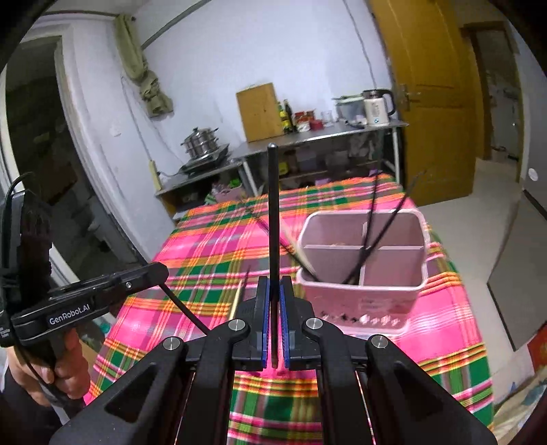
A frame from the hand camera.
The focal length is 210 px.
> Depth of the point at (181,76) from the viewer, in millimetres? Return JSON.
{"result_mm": 1305}
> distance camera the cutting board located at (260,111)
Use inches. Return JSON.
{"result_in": 56.3}
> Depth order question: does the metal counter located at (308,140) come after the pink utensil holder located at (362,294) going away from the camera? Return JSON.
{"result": true}
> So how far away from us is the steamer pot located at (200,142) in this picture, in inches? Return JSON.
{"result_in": 53.2}
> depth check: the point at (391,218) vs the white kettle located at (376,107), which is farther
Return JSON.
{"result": "white kettle located at (376,107)"}
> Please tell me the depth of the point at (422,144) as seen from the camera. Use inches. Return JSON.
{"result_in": 44.4}
